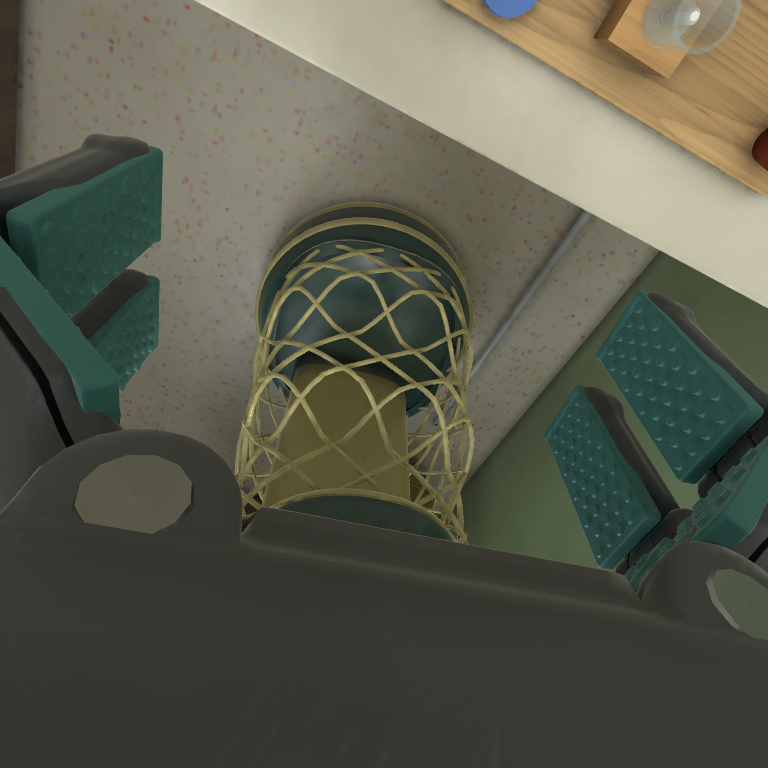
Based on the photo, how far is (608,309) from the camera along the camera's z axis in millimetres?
1437

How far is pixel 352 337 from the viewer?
916 millimetres

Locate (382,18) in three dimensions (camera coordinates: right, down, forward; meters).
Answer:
(-0.001, -0.298, 0.407)

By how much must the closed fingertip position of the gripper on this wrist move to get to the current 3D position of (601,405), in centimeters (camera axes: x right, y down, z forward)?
(5.6, 2.3, 0.4)

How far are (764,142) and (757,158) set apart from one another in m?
0.015

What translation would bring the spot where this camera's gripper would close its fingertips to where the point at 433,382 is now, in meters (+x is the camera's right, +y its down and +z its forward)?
(0.086, 0.014, 0.756)

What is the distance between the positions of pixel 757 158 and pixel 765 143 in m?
0.015

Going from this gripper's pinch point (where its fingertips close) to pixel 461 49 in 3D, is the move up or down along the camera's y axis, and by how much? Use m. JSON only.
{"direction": "up", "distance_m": 0.264}

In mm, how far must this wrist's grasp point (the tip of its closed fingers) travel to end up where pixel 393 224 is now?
1072

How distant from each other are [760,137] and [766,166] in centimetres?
3.1

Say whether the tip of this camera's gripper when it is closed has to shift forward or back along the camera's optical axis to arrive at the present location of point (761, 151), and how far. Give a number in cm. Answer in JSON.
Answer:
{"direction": "forward", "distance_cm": 30.7}

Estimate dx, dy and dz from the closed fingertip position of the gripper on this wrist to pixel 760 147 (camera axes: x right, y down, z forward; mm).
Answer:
(328, -190, 309)

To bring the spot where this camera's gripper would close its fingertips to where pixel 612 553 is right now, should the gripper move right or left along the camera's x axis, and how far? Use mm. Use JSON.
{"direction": "right", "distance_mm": 50}

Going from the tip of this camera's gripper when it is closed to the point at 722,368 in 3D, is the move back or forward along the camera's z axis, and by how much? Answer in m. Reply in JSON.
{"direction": "back", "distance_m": 0.031}

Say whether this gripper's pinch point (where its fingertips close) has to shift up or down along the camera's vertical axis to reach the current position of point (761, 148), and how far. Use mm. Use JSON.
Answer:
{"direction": "up", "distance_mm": 188}

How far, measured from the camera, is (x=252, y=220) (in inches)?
50.72

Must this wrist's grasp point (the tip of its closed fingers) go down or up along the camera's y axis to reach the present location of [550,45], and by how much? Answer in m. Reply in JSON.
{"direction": "up", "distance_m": 0.257}

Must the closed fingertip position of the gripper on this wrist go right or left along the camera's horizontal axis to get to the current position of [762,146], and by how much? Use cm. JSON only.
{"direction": "right", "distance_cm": 32.8}

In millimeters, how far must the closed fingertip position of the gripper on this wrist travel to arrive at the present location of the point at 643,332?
61

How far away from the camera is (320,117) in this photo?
114.6cm
